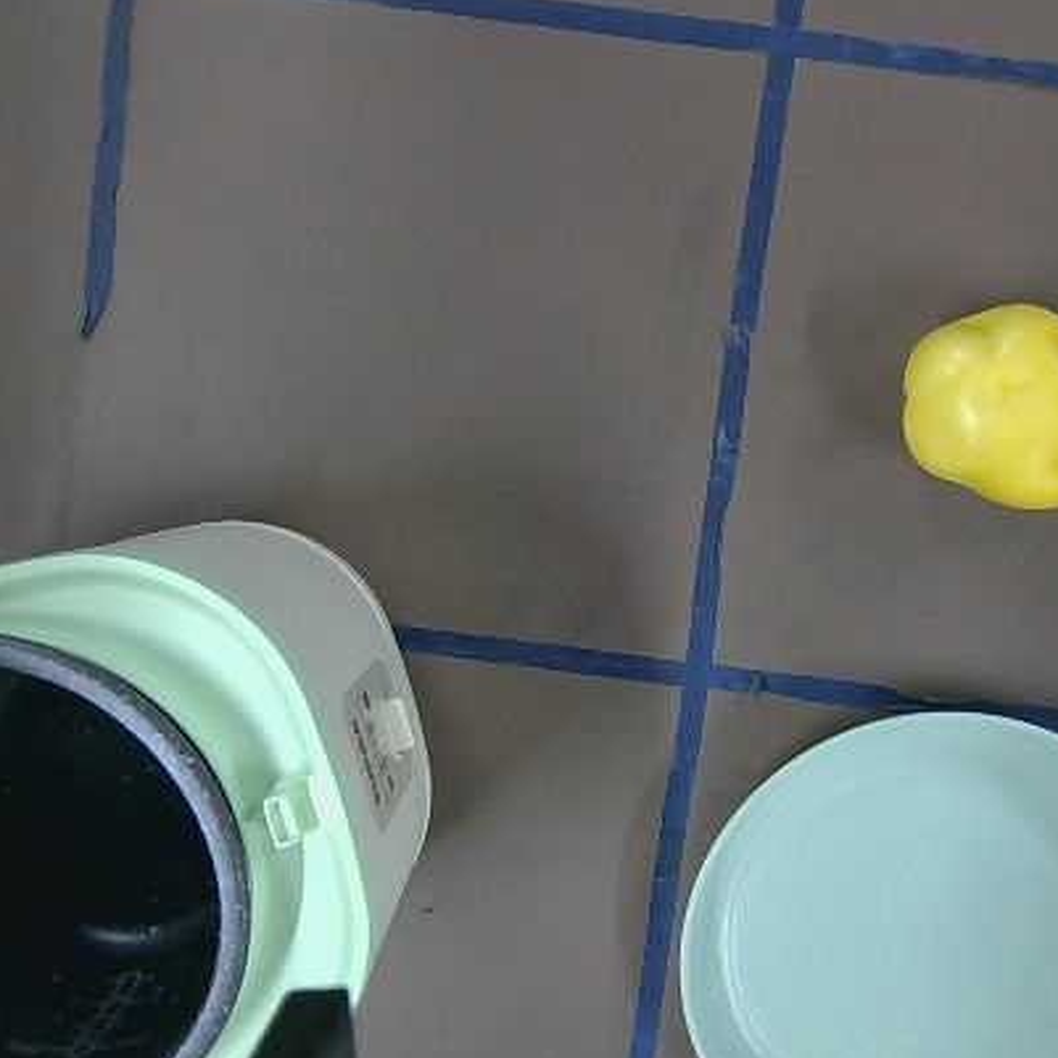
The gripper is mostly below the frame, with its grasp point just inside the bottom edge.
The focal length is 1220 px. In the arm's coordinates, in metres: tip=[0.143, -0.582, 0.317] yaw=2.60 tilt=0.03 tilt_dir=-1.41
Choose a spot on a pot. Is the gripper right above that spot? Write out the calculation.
Pot: at (3, 906)
Going straight down, the gripper lands at: (678, 655)
Gap right in the picture ≈ -0.214 m
Gap up in the picture ≈ -0.060 m
Picture right, in the arm's axes = (cos(yaw), sin(yaw)) = (cos(2.60), sin(2.60)) = (-0.857, 0.516)
Picture up, in the arm's axes = (-sin(yaw), cos(yaw)) = (-0.516, -0.857)
Move = gap right · picture right + gap up · picture up = -0.214 · (-0.857, 0.516) + (-0.060) · (-0.516, -0.857) = (0.214, -0.059) m
Goal = tip + move = (0.143, -0.582) + (0.214, -0.059) = (0.357, -0.641) m
Distance to move = √(0.214² + (-0.059)²) = 0.222 m
Lined up (within 0.02 m)? 0.222 ≥ 0.02, so no
